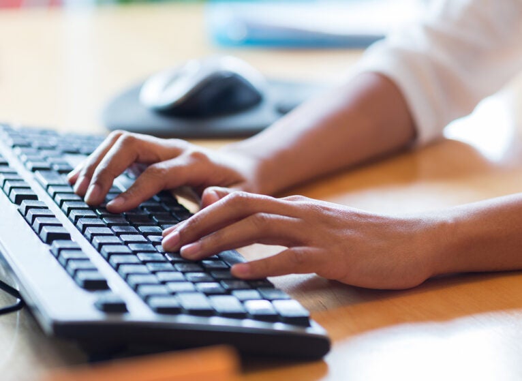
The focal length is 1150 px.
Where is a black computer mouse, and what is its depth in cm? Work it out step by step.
Location: (204, 88)
Edge pixels: (140, 94), (265, 82)
Size in pixels = sqrt((265 - 140)^2 + (94 - 82)^2) = 126 px
True size: about 10.7 cm
Distance = focal length * true size / size in pixels = 1150 * 10.7 / 126 = 97.7 cm
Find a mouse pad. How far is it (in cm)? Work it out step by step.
Location: (214, 125)
Edge pixels: (103, 123), (324, 88)
Size in pixels = sqrt((324 - 103)^2 + (123 - 88)^2) = 224 px
True size: about 18.8 cm
Distance = focal length * true size / size in pixels = 1150 * 18.8 / 224 = 96.5 cm
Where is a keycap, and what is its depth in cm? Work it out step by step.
Location: (227, 306)
Edge pixels: (208, 298), (246, 314)
Size in pixels = sqrt((246 - 208)^2 + (314 - 298)^2) = 41 px
True size: about 2.1 cm
Distance = focal length * true size / size in pixels = 1150 * 2.1 / 41 = 58.9 cm
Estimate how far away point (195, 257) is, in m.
0.644
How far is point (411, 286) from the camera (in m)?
0.678
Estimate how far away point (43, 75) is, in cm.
109.9
